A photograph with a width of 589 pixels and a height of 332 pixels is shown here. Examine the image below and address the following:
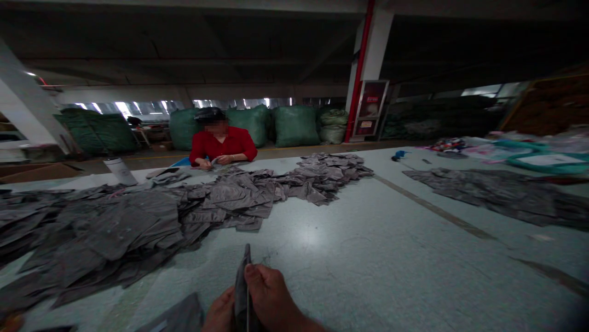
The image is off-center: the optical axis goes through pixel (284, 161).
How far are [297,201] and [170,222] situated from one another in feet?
1.457

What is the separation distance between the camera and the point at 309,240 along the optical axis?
0.426 m

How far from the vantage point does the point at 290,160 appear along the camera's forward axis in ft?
3.843

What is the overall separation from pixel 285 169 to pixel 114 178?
108.3 centimetres

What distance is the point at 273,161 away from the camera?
1167mm

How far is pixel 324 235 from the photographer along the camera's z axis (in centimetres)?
44.2

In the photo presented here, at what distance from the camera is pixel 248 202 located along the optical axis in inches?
22.75

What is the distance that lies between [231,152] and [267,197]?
0.744m

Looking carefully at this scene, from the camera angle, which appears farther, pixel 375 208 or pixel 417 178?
pixel 417 178

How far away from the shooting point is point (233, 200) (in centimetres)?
57.7

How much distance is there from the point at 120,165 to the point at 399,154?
6.331ft

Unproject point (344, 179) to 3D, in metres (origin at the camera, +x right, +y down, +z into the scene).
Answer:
(0.318, 0.124, 0.749)

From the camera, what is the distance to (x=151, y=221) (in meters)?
0.403

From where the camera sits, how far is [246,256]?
0.825ft

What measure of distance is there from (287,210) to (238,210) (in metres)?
0.189

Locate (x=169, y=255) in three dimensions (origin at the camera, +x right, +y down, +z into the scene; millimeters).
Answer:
(-313, 337, 381)

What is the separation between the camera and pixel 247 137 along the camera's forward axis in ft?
3.927

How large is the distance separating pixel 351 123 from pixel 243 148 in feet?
14.988

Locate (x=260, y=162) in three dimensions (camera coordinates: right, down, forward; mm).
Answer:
(-200, 10, 1155)
